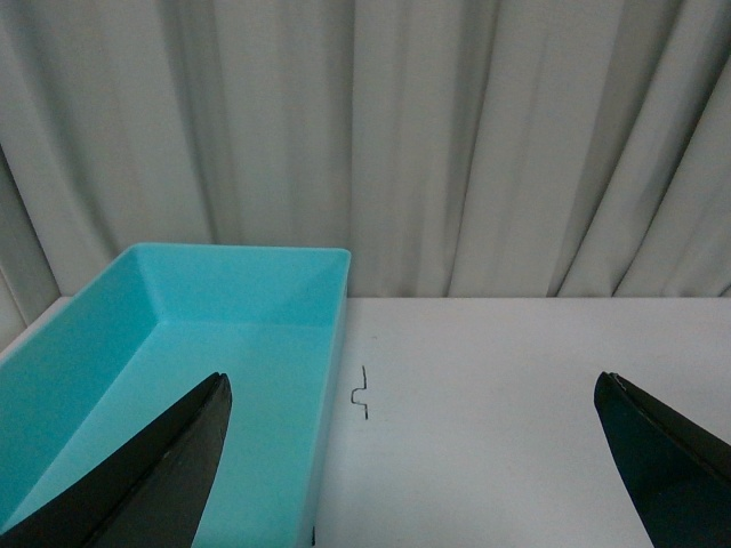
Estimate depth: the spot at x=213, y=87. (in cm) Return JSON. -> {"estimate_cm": 45.6}
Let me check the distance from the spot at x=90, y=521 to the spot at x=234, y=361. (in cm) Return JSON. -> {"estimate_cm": 43.8}
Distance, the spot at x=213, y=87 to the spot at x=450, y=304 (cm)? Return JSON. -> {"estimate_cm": 36.9}
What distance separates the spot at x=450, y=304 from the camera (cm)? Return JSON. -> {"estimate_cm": 58.5}
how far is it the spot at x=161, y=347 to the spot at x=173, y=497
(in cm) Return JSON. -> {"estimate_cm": 46.6}
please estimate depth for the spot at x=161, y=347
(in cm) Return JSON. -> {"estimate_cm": 50.0}
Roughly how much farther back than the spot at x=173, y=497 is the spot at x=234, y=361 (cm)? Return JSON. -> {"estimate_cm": 40.6}
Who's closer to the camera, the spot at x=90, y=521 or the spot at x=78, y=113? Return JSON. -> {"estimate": "spot at x=90, y=521"}
